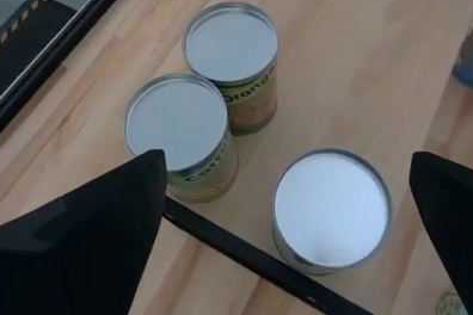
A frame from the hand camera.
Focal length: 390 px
The lid at pixel (331, 208) — how far ahead of the fingertips along the approach axis? A rough figure will do. ~92 millimetres.
Left or right: where is the lid at pixel (331, 208) relative to the jaws? Right.
Determine the vertical component, in the gripper camera image, of the lid at pixel (331, 208)'s offset from the gripper's pointing line. A rough figure will do. 76 millimetres down.
